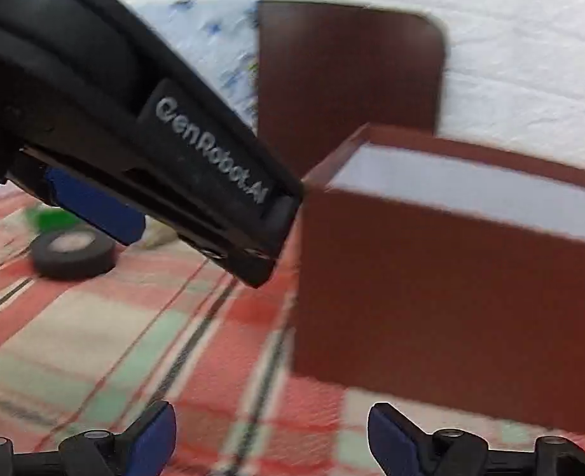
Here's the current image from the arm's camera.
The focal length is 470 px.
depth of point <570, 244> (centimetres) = 16.6
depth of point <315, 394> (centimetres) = 23.0
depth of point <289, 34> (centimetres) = 49.4
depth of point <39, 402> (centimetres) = 20.2
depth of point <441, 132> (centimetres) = 51.5
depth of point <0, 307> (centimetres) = 28.4
